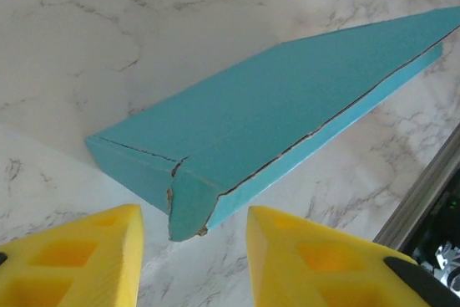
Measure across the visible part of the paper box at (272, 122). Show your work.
Real size ≈ 16.4 cm
Opposite edges: (133, 191), (439, 41)
Size in the image = √((439 − 133)² + (191 − 41)²) = 341 px
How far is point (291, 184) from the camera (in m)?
0.310
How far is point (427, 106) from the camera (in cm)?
43.2
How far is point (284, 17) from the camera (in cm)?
31.7
